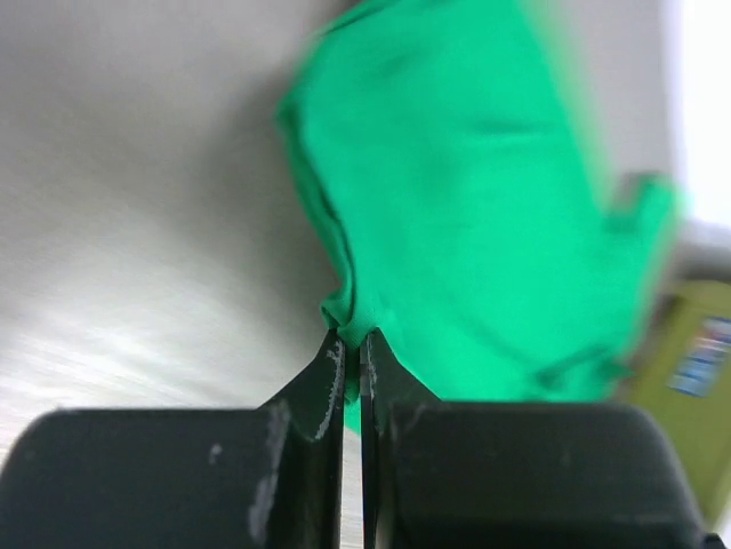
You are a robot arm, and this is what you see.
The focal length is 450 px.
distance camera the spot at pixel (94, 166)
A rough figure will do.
15 centimeters.

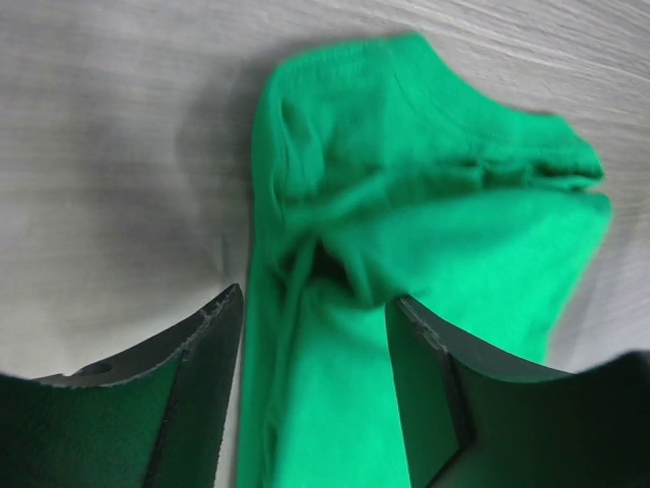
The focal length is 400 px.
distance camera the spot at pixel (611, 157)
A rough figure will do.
30 centimeters.

